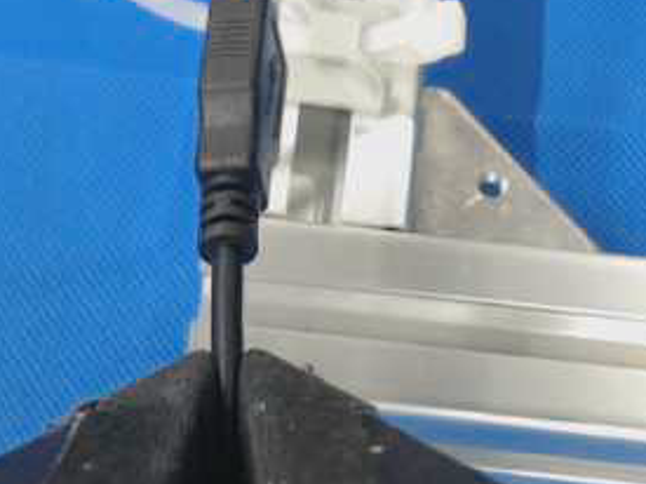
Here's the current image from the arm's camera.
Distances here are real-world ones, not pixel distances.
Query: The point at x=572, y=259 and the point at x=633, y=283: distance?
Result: 10 mm
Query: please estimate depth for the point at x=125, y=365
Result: 250 mm
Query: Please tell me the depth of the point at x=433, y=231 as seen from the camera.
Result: 237 mm
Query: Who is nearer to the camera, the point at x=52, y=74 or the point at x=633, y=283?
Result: The point at x=633, y=283
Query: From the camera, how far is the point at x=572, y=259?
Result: 232 mm
